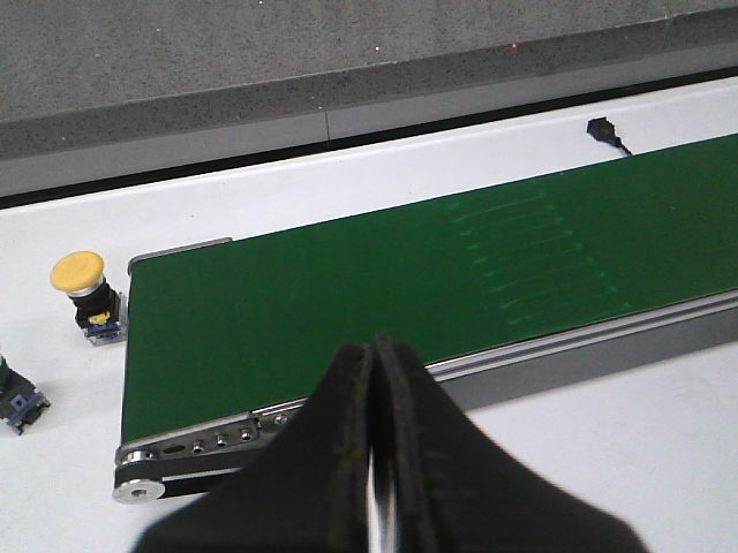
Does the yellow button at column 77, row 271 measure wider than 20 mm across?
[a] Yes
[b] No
[a]
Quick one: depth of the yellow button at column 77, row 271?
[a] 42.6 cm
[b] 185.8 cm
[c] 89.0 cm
[a]
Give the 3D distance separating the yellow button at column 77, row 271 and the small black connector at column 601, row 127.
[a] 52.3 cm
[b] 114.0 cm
[a]
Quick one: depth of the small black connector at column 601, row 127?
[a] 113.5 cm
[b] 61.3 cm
[b]
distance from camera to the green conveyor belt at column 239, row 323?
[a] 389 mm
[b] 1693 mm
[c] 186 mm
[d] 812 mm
[a]
